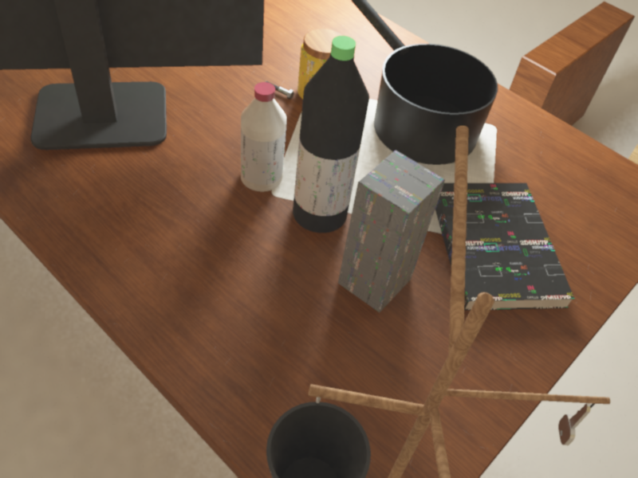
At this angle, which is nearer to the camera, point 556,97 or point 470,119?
point 470,119

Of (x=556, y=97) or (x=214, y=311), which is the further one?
(x=556, y=97)

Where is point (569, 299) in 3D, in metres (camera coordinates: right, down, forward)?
(0.365, 0.089, 0.934)

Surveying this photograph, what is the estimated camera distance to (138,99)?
1.147 metres

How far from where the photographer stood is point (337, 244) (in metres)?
0.985

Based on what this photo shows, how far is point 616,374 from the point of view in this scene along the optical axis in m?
1.928

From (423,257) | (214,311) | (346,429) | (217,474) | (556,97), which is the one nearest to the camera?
(346,429)

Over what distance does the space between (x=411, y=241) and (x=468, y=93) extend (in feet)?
1.566

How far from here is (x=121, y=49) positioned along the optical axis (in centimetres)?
102.6

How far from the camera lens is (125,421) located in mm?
1694

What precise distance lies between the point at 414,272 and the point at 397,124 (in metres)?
0.276

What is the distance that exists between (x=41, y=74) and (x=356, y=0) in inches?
23.54

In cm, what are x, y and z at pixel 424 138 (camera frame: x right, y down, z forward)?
(17.8, -17.0, 107.8)

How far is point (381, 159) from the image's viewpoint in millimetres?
1118

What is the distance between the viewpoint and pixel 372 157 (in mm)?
1120

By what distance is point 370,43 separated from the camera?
53.12 inches

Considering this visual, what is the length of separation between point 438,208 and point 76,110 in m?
0.643
